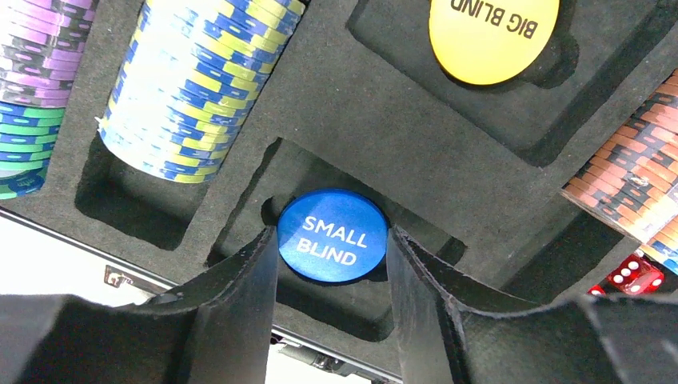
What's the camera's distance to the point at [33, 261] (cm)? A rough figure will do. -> About 20 centimetres.
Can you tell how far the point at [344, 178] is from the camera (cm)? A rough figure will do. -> About 14 centimetres.
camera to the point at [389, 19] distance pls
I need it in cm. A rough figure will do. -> About 12 centimetres.
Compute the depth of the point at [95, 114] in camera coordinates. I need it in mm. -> About 113 millimetres.
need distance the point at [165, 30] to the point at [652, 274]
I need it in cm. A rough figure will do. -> About 23 centimetres.
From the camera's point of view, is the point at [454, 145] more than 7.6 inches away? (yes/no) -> No.
